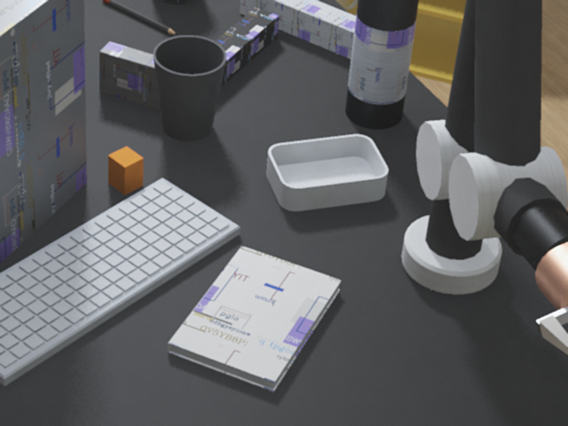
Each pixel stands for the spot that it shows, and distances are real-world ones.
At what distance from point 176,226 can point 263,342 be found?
0.211m

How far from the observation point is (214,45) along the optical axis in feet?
6.283

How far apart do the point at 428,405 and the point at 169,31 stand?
758mm

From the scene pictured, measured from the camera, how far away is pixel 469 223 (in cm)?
150.5

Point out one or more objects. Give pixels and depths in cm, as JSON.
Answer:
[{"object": "block", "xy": [125, 170], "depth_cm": 181.6}, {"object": "keyboard", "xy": [101, 272], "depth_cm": 170.1}]

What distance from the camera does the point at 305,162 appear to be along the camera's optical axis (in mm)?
1909

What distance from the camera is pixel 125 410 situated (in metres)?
1.563

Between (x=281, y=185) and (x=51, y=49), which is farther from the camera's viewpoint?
(x=281, y=185)

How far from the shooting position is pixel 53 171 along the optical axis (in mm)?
1764

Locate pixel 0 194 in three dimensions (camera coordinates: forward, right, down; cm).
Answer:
(167.1, -31.2, -2.0)

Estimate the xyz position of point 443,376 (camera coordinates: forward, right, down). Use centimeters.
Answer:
(163.3, 17.1, 17.6)

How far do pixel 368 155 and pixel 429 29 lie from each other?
1.756 meters

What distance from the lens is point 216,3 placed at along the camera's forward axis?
2.199m

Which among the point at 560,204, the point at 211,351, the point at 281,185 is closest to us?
the point at 560,204

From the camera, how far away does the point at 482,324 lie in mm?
1702

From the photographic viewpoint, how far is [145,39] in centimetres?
211.1

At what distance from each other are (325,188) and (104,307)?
32.5 centimetres
